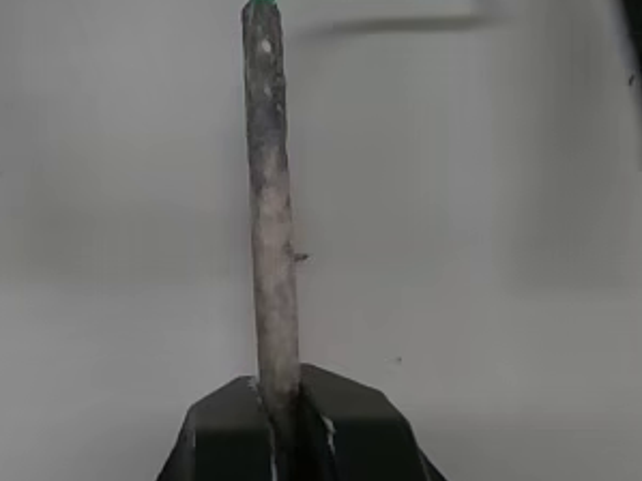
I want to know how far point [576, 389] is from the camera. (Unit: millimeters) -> Seen from the camera, point [576, 389] lies at a depth of 113 millimeters.
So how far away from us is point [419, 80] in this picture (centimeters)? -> The distance from the camera to point [419, 80] is 13 centimeters.
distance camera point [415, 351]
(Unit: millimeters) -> Point [415, 351] sits 110 millimeters from the camera.
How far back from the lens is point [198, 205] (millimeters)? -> The camera sees point [198, 205] at a depth of 114 millimeters.
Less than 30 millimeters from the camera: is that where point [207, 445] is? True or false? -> False.
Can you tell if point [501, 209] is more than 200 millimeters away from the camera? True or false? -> False.
